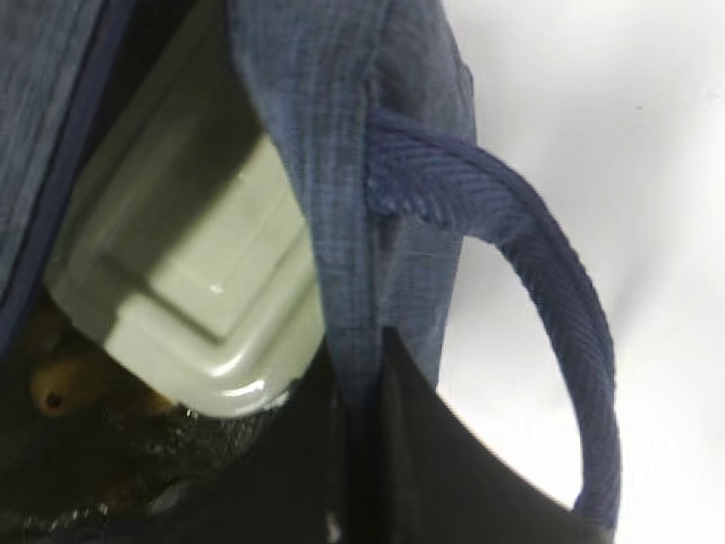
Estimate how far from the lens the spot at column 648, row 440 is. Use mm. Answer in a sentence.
From where the picture was taken, the spot at column 648, row 440 is about 240 mm away.
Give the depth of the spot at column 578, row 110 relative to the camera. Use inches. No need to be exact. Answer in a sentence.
The range from the camera to the spot at column 578, row 110 is 10 in.
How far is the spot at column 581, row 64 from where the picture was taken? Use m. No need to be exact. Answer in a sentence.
The range from the camera to the spot at column 581, row 64 is 0.26 m.
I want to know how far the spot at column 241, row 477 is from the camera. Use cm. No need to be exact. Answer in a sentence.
The spot at column 241, row 477 lies at roughly 7 cm from the camera.
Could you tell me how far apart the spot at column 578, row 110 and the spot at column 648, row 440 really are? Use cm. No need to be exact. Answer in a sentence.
The direct distance between the spot at column 578, row 110 and the spot at column 648, row 440 works out to 15 cm.
